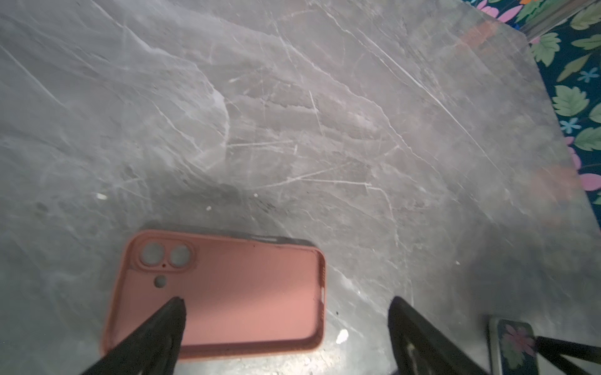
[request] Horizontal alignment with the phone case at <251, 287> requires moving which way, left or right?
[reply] left
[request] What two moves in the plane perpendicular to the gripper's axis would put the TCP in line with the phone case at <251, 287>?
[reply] left: 0.027 metres / down: 0.049 metres
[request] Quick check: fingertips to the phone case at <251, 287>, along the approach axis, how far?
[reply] approximately 0.053 metres
